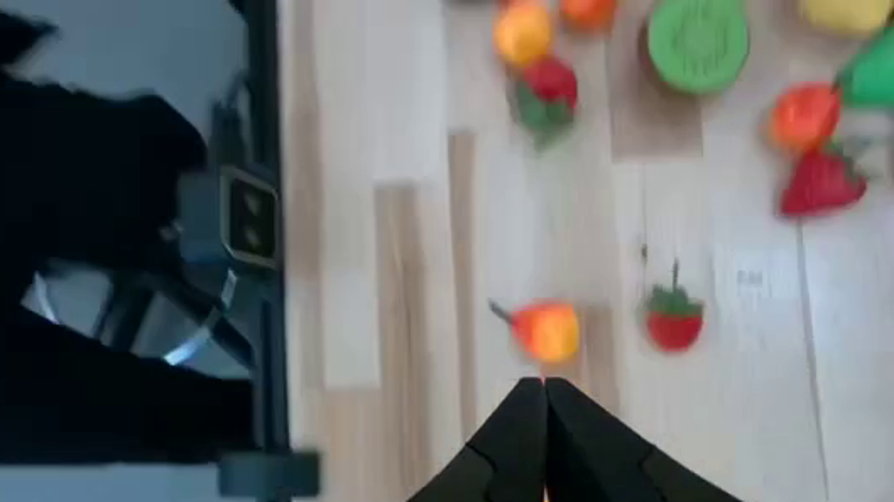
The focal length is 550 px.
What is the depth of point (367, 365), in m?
0.299
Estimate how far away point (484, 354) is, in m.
0.290
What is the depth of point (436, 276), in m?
0.296
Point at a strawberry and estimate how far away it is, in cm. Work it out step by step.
Location: (827, 186)
Edge pixels: (809, 151), (828, 212)
Span in the image = √((828 − 809)² + (212 − 151)²) = 64 px
Actual span ≈ 3.0 cm
Depth = focal length × actual span / span in the image = 550 × 3.0 / 64 = 25.8 cm
